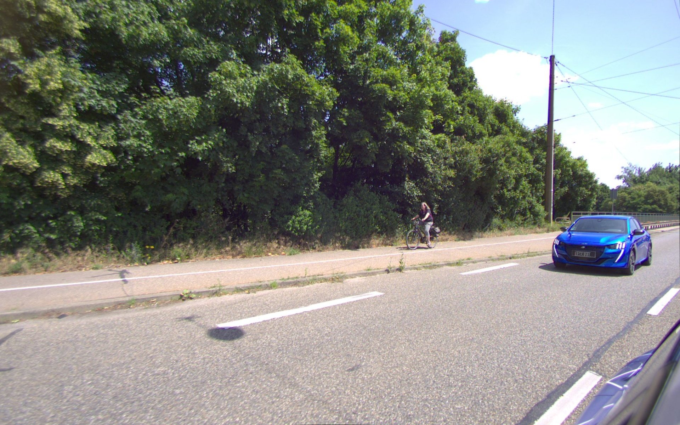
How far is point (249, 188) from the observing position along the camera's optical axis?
10427mm

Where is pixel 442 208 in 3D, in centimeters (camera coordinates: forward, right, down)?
(1661, 506, -1)

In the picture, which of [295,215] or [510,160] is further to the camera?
[510,160]

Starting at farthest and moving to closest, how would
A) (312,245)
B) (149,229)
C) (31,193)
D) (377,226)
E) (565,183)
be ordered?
1. (565,183)
2. (377,226)
3. (312,245)
4. (149,229)
5. (31,193)

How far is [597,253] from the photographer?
344 inches

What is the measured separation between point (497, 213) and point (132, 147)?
59.3 ft

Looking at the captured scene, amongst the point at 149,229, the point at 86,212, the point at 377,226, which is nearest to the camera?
the point at 86,212

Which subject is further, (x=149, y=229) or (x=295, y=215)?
(x=295, y=215)

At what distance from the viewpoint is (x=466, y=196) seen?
17.6 metres

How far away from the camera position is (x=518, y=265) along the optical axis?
986 cm

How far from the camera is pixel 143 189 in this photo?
9.24 metres

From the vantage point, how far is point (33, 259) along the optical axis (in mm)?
7726

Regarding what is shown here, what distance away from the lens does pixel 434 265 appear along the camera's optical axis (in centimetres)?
947

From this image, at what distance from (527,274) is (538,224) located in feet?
54.5

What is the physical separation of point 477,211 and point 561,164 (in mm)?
16914

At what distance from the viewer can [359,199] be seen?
13.1 m

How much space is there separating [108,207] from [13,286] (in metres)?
3.00

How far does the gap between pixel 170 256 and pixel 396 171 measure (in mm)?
9819

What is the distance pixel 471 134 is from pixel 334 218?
10.5 m

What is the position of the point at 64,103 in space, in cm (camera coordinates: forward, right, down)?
(787, -605, -227)

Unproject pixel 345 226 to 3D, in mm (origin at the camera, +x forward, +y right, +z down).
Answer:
(12520, 375, 601)

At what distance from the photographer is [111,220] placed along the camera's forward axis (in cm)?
891

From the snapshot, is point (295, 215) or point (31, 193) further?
point (295, 215)
